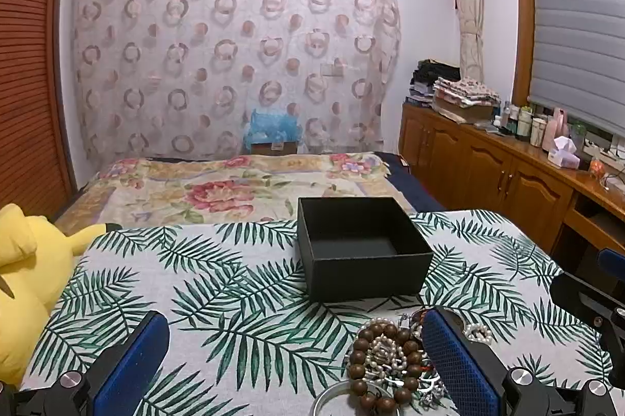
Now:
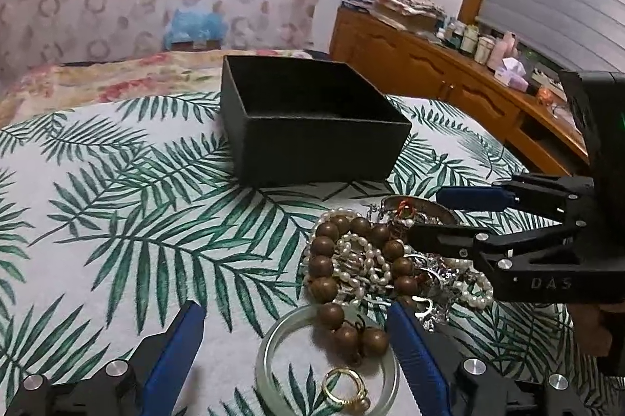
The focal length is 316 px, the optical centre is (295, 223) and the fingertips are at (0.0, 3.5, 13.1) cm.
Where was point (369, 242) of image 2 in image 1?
[394, 342]
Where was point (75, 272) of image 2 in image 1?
[194, 350]
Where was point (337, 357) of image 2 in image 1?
[362, 413]
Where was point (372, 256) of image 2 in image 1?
[394, 351]
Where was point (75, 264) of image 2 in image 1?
[194, 345]
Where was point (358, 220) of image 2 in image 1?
[389, 327]
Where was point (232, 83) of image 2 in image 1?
[304, 224]
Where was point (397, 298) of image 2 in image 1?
[408, 380]
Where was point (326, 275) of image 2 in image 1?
[360, 363]
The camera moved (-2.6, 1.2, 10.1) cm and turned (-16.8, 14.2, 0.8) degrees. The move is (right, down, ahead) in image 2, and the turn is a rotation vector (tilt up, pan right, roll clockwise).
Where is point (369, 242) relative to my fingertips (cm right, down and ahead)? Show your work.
Match in image 1: (394, 342)
Lens distortion: too large to triangulate
Depth ≈ 19.3 cm
Right of the camera = (x - centre x) * depth / focal length = (369 - 295) * 19.3 / 316 = 4.5 cm
Down from the camera = (y - centre y) * depth / focal length = (242 - 223) * 19.3 / 316 = 1.2 cm
From the fingertips = (right, down, depth) - fingertips = (4.5, 1.2, 19.3) - (0.0, 3.5, 13.1) = (4.5, -2.3, 6.2) cm
Between the fingers? no
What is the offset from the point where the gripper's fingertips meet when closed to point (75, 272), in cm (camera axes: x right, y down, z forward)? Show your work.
Match in image 1: (194, 350)
Lens distortion: too large to triangulate
Depth ≈ 14.8 cm
Right of the camera ≈ -12.7 cm
Down from the camera ≈ 2.9 cm
From the fingertips = (right, down, depth) - fingertips = (-12.7, 2.9, 14.8) - (0.0, 3.5, 13.1) = (-12.7, -0.6, 1.7) cm
Between the fingers? no
